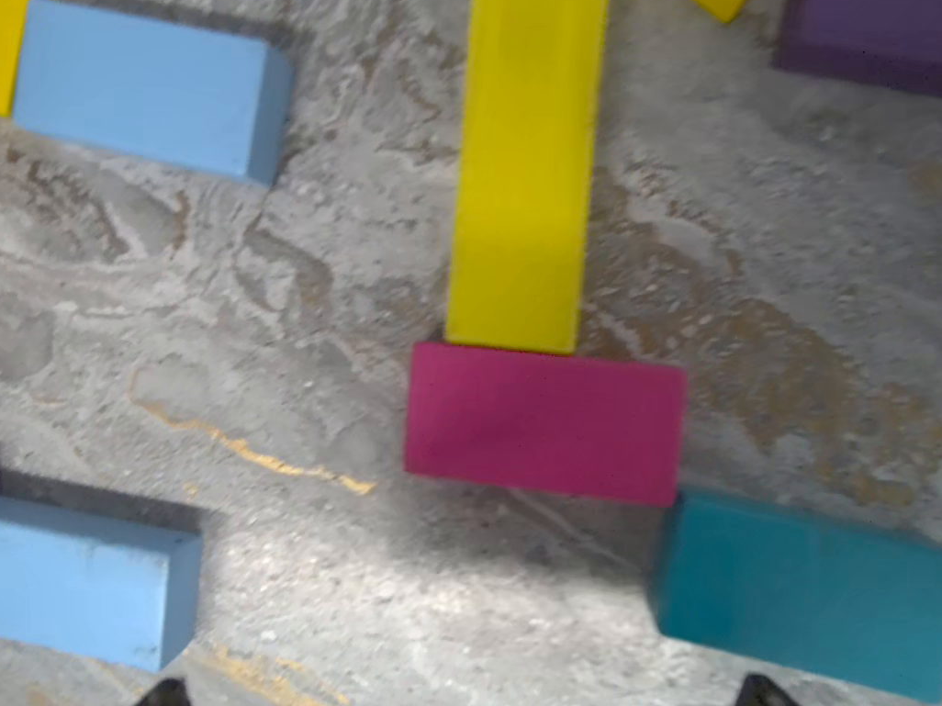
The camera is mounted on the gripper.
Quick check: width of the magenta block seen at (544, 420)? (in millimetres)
28 millimetres
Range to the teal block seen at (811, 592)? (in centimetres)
13.1 centimetres
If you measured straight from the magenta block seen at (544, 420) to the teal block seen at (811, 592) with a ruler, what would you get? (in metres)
0.066 metres
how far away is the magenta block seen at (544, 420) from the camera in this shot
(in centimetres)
13.6 centimetres
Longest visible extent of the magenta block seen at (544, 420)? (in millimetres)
60 millimetres
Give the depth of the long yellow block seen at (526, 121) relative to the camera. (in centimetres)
13.3 centimetres
